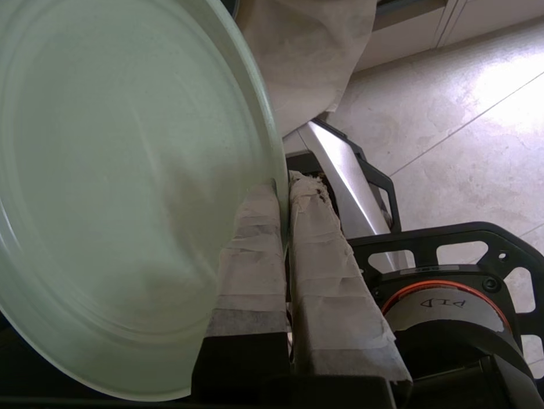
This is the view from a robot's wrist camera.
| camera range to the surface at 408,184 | 111 cm |
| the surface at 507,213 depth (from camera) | 105 cm |
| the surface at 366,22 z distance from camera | 59 cm |
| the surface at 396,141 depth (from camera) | 109 cm |
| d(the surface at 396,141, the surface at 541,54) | 39 cm |
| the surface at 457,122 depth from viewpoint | 104 cm |
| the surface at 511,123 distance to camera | 100 cm |
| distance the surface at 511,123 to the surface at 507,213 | 24 cm |
